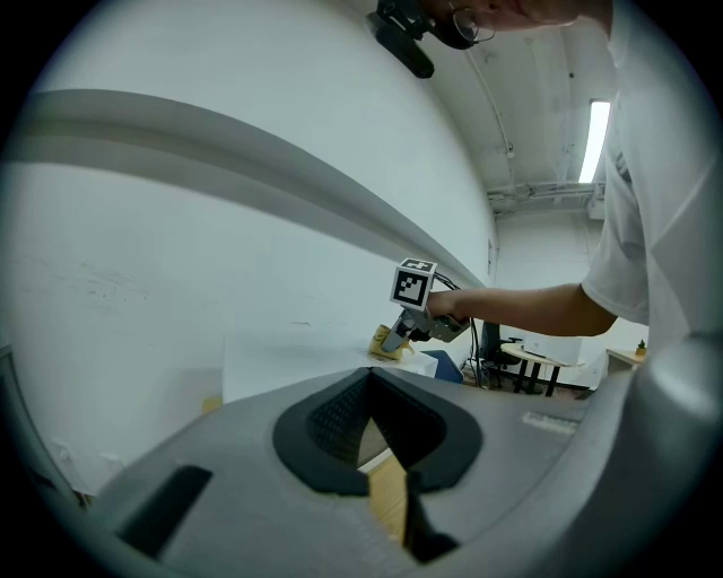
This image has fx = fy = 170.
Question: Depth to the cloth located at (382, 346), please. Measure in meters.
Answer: 0.357 m.

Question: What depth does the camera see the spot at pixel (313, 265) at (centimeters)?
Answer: 61.7 cm.

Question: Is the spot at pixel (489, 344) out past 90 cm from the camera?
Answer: Yes.

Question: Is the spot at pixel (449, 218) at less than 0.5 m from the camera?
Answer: No.

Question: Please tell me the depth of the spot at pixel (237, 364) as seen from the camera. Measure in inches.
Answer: 9.0 in.

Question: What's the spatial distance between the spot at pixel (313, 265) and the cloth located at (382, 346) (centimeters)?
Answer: 40.4 cm.

